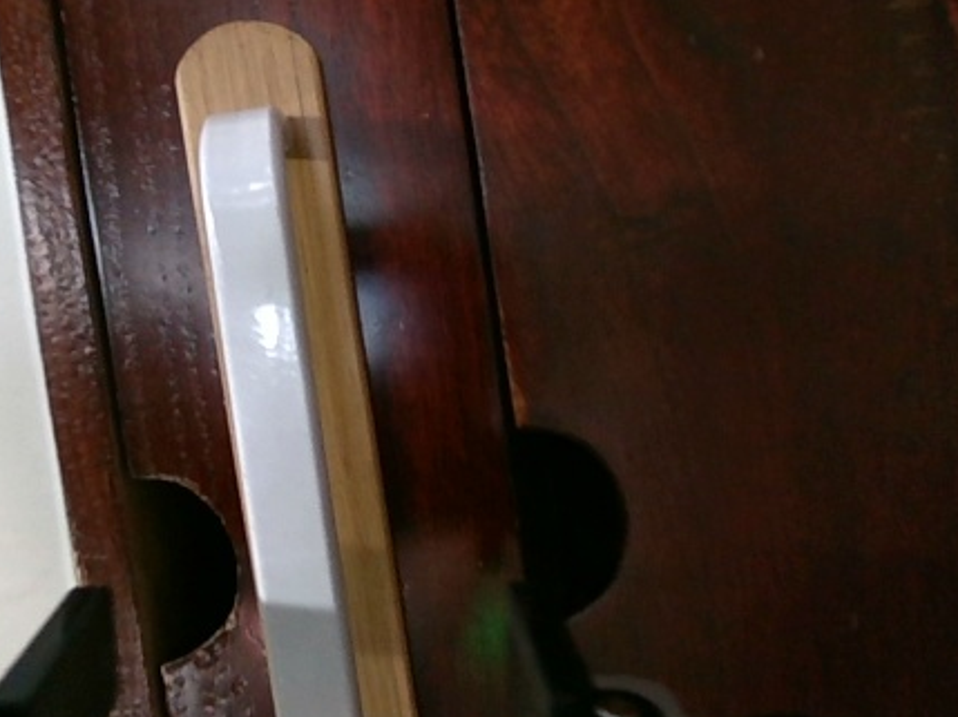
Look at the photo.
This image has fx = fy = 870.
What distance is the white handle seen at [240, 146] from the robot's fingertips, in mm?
About 80 millimeters

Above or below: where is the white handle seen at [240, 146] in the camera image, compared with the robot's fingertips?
Above

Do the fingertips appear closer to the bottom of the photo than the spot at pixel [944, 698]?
No

